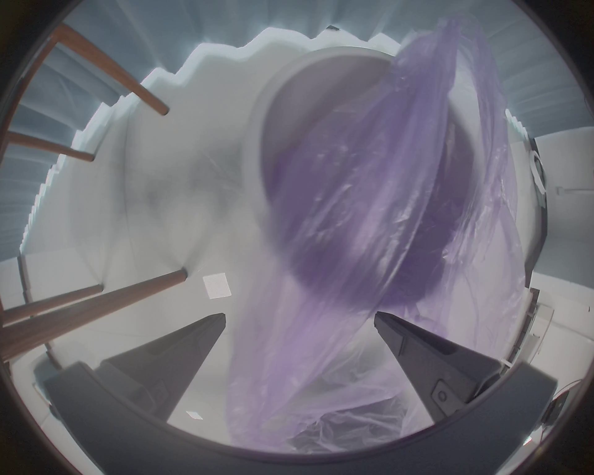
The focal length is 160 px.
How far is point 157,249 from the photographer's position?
30.1cm

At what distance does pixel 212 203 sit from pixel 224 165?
0.083 meters

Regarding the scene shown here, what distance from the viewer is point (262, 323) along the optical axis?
0.330 metres

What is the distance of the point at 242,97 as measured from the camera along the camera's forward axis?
0.916 ft

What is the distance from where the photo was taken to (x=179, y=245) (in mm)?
307

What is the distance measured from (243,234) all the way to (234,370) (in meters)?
0.372

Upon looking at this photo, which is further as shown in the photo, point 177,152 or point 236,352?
point 236,352

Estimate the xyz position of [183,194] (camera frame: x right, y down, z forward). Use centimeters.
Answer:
(-24.6, -9.6, 29.7)

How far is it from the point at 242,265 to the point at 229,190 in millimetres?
156

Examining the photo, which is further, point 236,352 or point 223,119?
point 236,352

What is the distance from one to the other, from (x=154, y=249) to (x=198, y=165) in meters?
0.219

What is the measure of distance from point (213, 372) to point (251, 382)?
0.113m

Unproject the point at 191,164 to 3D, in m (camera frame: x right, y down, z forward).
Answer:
(-0.228, -0.159, 0.291)

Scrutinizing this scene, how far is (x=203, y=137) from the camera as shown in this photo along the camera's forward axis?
28.5cm

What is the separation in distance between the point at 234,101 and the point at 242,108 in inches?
1.10

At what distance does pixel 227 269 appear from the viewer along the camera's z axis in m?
0.319

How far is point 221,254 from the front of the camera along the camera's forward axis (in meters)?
0.317

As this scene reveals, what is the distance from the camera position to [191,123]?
276 millimetres

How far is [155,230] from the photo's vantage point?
296mm

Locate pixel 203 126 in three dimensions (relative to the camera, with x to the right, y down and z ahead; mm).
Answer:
(-209, -248, 281)
